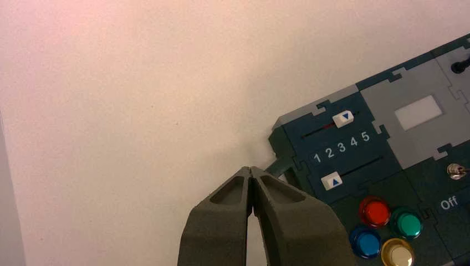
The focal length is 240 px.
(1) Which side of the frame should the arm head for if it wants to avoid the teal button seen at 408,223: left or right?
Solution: Left.
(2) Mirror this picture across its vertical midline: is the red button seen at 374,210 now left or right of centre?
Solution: Left.
